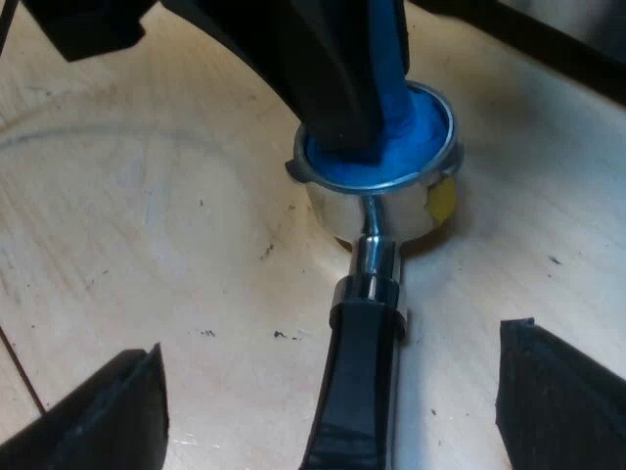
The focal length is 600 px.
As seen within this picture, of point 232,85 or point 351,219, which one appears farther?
point 232,85

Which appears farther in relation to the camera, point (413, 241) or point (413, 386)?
point (413, 241)

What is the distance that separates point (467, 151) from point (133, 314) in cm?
15.3

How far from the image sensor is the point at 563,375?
8.5 centimetres

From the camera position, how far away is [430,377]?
204 millimetres

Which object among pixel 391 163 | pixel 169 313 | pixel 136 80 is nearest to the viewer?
pixel 391 163

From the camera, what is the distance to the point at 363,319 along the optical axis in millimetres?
192

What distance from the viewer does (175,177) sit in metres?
0.271

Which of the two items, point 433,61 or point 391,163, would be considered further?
point 433,61

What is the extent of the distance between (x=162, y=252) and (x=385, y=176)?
0.344 feet

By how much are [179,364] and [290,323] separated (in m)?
0.043

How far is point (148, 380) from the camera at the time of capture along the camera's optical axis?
0.098m

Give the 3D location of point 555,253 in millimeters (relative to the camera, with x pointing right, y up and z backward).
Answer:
(87, -3, -224)

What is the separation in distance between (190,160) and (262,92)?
0.169 feet

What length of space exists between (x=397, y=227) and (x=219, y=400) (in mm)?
87

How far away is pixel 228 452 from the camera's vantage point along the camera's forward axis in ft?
0.653

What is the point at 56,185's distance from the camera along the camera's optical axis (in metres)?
0.279

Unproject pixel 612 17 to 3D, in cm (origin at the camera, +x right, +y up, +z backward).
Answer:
(11.3, 8.8, -23.3)

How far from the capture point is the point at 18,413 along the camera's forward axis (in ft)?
0.716

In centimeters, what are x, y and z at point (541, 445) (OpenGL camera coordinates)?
(3.4, -3.1, -9.3)

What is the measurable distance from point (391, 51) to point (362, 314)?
83 millimetres

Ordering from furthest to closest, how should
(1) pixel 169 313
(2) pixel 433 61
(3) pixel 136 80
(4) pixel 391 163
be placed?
(3) pixel 136 80
(2) pixel 433 61
(1) pixel 169 313
(4) pixel 391 163

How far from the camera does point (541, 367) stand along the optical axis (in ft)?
0.297
